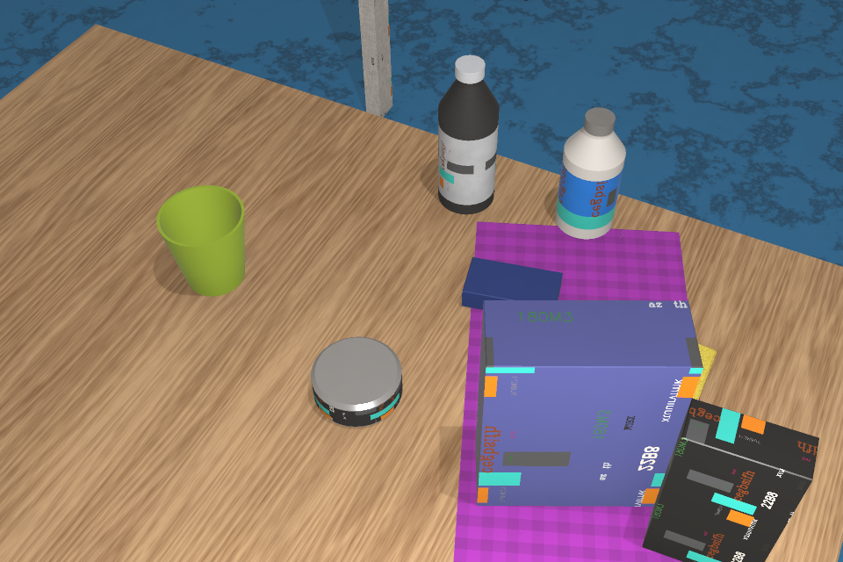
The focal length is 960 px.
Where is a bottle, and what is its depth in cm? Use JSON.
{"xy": [590, 177], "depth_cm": 98.0}
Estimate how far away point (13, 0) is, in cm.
299.9
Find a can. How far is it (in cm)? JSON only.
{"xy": [356, 381], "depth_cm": 88.5}
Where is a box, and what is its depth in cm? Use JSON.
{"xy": [581, 399], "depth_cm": 71.2}
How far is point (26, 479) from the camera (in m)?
0.86
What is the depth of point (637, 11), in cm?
291.5
